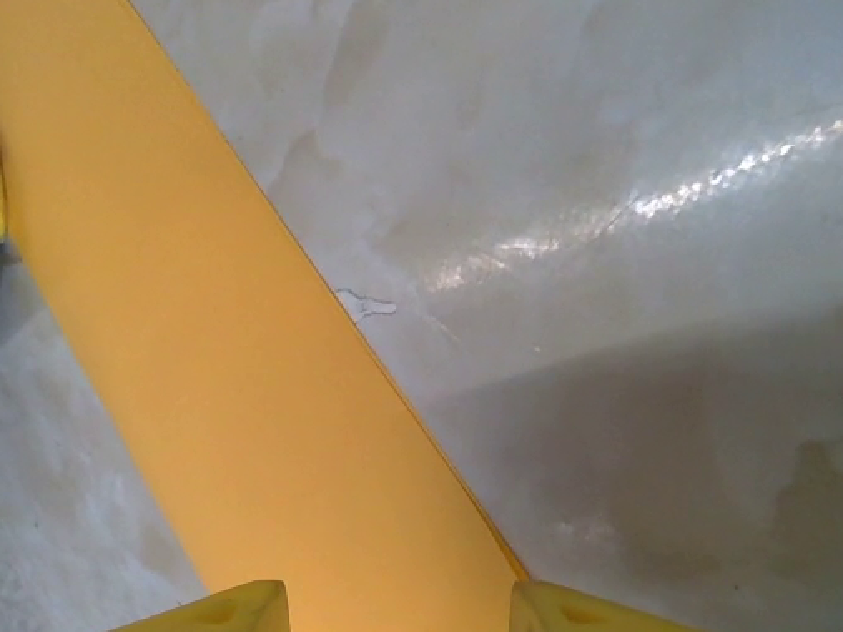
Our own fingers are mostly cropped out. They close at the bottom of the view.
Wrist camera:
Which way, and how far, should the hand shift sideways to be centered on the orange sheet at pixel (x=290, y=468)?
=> Probably 2.4 centimeters to the left.
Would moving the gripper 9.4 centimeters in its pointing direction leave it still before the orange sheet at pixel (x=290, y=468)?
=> nope
